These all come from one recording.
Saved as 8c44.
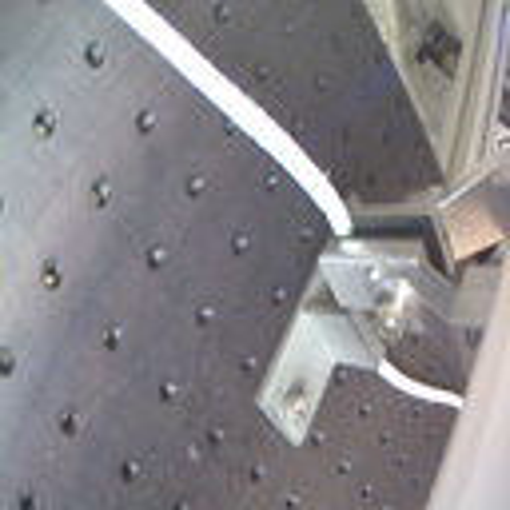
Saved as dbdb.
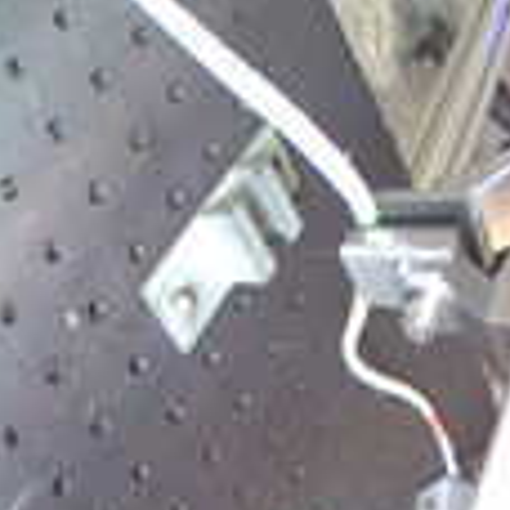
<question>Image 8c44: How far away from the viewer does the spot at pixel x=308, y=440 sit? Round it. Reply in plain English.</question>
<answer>Roughly 19 centimeters.</answer>
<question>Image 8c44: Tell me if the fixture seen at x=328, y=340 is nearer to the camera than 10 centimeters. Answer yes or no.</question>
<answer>no</answer>
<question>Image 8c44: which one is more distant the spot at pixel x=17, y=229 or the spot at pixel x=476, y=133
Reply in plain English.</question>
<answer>the spot at pixel x=476, y=133</answer>
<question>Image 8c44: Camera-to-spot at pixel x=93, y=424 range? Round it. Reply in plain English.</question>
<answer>Roughly 13 centimeters from the viewpoint.</answer>
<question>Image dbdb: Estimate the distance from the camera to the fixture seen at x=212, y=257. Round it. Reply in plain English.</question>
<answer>The fixture seen at x=212, y=257 sits about 21 centimeters away.</answer>
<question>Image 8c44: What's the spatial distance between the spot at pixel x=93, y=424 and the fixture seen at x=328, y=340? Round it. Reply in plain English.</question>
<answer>I'd say 10 centimeters.</answer>
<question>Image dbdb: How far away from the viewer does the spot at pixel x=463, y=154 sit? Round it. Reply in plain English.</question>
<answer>I'd estimate 38 centimeters.</answer>
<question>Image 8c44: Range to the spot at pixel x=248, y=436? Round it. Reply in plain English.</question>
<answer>16 centimeters.</answer>
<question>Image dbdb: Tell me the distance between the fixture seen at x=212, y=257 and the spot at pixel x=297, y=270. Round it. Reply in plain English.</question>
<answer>It's about 5 centimeters.</answer>
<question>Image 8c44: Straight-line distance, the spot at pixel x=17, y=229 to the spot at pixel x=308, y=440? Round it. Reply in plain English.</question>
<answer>Close to 14 centimeters.</answer>
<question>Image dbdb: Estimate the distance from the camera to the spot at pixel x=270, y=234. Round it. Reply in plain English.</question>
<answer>Estimated at 24 centimeters.</answer>
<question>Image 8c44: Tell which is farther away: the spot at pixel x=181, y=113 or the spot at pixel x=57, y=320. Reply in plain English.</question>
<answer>The spot at pixel x=181, y=113, I'd say.</answer>
